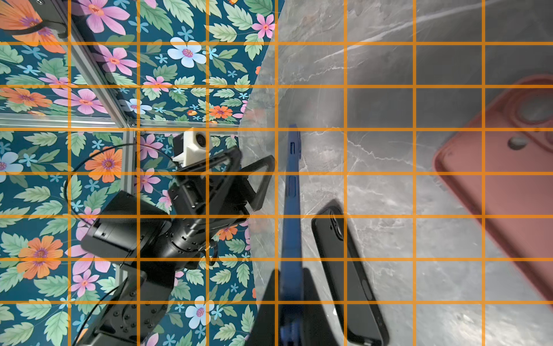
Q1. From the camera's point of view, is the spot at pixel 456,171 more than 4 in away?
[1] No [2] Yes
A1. [2]

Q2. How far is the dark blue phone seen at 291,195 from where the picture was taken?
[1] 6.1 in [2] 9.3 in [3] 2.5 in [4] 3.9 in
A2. [4]

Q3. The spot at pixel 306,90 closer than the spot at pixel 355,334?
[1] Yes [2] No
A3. [2]

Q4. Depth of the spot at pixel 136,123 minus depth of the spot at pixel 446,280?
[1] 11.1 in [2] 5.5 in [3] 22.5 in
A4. [3]

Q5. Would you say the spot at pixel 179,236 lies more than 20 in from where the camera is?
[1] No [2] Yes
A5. [1]

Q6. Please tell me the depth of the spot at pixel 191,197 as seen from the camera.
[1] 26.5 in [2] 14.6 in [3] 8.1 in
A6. [3]

